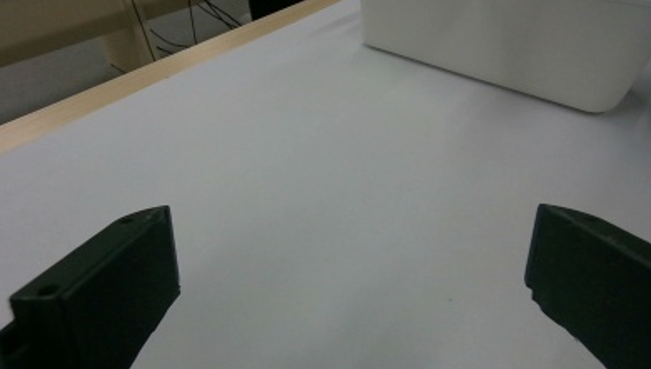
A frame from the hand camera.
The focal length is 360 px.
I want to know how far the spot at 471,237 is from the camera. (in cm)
23.0cm
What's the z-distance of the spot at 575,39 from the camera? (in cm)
28.9cm
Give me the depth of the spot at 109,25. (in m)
1.447m
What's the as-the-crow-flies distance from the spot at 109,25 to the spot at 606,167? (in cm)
171.3cm
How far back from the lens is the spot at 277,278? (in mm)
211mm
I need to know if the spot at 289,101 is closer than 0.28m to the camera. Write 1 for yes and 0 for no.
0
